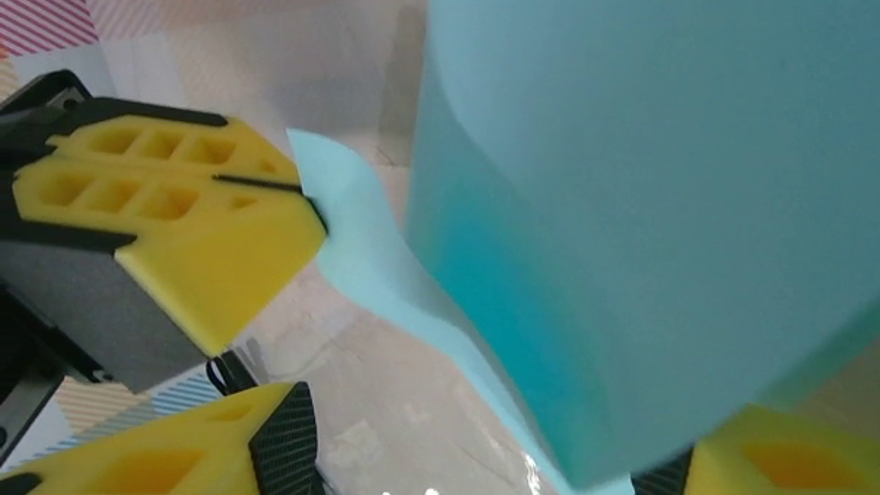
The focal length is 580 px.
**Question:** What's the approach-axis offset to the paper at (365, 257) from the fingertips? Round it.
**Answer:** 5 cm

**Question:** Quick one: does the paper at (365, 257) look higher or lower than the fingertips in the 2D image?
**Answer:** Higher

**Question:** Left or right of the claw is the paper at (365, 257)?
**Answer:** Left

